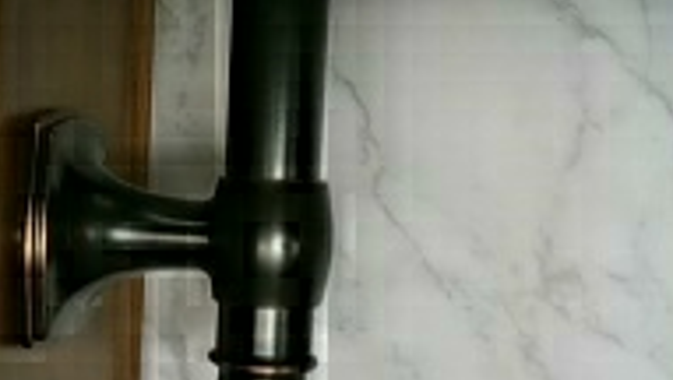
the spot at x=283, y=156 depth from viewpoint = 23.2 cm.
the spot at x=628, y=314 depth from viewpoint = 31.1 cm.
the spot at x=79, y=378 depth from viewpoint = 27.3 cm.
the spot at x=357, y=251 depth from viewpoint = 31.7 cm.
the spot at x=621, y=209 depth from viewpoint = 31.0 cm.
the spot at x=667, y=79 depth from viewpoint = 30.7 cm.
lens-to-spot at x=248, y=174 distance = 23.3 cm.
